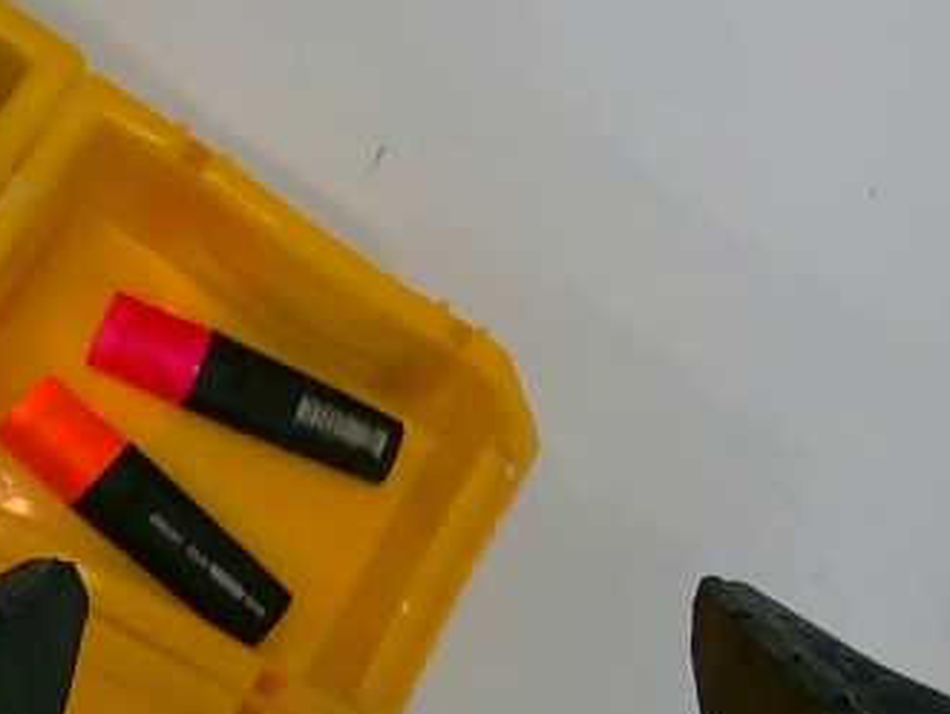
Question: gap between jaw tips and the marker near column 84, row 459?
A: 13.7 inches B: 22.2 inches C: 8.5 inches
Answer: C

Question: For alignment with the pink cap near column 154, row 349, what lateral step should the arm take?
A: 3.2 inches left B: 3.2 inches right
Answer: A

